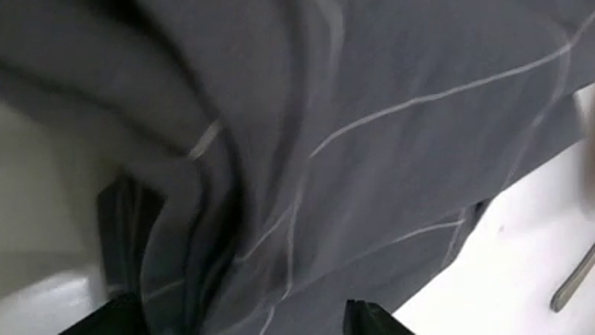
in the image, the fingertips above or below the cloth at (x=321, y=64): below
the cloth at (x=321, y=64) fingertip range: 6.8 cm
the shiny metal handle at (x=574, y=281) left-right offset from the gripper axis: 24.7 cm right
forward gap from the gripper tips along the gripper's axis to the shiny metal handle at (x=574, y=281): 19.7 cm
